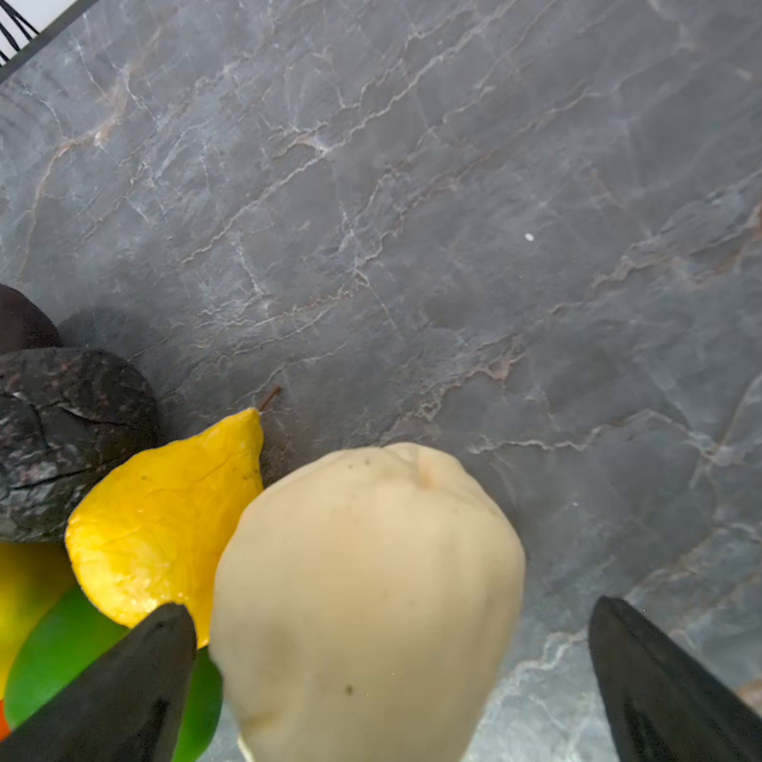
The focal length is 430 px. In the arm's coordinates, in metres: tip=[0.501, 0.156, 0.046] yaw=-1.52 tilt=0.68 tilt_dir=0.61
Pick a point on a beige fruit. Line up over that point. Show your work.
Beige fruit: at (355, 540)
Where the gripper would land: (385, 621)
Error right in the image ≈ 0.003 m
Error up in the image ≈ 0.022 m
Image right, in the arm's axes = (cos(yaw), sin(yaw)) = (cos(-1.52), sin(-1.52)) = (0.051, -0.999)
Image up, in the arm's axes = (-sin(yaw), cos(yaw)) = (0.999, 0.051)
Move = error right * image right + error up * image up = 0.003 * (0.051, -0.999) + 0.022 * (0.999, 0.051) = (0.022, -0.002) m
Goal = tip + move = (0.501, 0.156) + (0.022, -0.002) = (0.523, 0.154) m
Length of the move = sqrt(0.022^2 + (-0.002)^2) = 0.022 m
Lined up already (within 0.02 m)? 0.022 >= 0.02, so no
